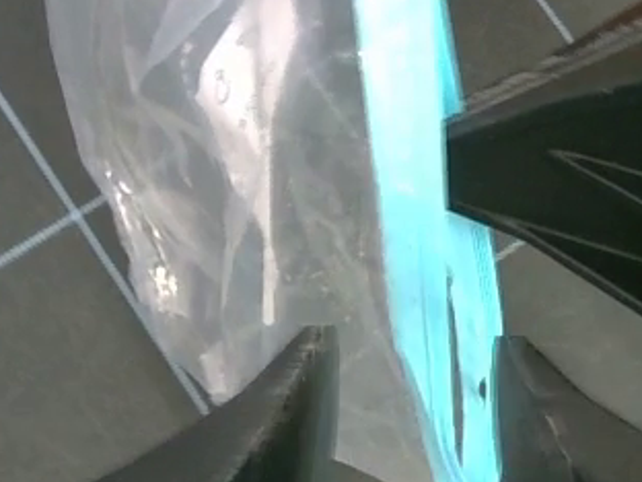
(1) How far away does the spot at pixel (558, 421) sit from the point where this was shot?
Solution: 96 mm.
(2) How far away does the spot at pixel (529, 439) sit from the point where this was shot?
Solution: 102 mm.
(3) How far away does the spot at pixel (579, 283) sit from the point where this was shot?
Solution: 320 mm.
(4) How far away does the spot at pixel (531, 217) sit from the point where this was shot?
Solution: 155 mm.
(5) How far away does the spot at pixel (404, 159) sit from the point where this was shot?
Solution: 146 mm.
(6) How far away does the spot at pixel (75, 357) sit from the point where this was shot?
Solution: 317 mm.
